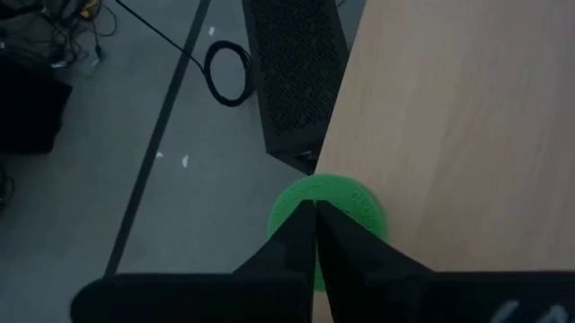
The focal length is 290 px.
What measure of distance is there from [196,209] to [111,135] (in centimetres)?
70.9

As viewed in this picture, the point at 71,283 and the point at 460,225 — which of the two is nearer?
the point at 460,225

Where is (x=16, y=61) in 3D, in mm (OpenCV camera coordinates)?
(-1480, -556, 1561)

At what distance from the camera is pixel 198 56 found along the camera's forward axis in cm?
149.3

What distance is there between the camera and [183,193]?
134.4 cm

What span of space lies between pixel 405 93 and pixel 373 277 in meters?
0.166

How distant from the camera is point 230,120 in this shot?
133.9 cm

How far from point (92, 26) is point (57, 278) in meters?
1.492

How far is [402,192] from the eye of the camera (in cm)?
18.3

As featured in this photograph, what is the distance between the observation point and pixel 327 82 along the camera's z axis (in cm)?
67.4

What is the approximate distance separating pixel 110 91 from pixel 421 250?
6.208 ft

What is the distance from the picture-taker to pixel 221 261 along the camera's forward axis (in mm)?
1219

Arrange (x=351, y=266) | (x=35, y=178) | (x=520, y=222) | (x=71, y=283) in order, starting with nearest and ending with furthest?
(x=351, y=266), (x=520, y=222), (x=71, y=283), (x=35, y=178)

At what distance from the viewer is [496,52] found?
0.180 m

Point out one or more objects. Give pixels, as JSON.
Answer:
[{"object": "green cap", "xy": [337, 189]}]

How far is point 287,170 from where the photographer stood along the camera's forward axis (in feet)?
3.943

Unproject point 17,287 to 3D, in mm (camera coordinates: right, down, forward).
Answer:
(-1501, 682, 1590)
